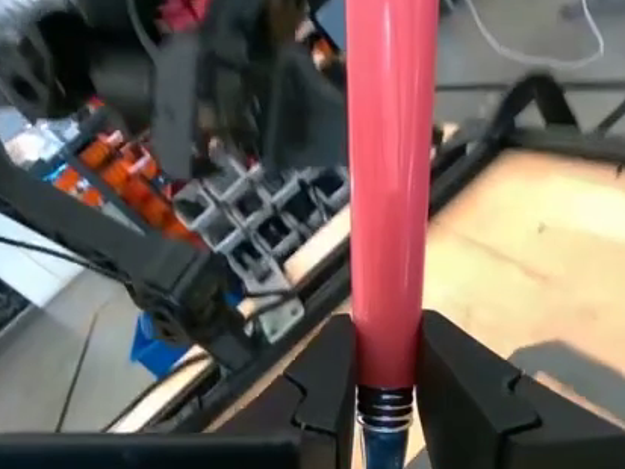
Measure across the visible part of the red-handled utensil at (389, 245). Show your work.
Real size ≈ 1.3 cm
Endpoints: (351, 245), (424, 245)
Size in the image = 424 − 351 = 73 px
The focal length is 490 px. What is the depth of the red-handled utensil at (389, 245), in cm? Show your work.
Depth = focal length × real size / size in the image = 490 × 1.3 / 73 = 8.7 cm
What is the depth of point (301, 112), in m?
0.242
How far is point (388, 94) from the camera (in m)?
0.076
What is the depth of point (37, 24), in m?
0.264
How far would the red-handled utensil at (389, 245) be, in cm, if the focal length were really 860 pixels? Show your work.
Depth = focal length × real size / size in the image = 860 × 1.3 / 73 = 15.3 cm
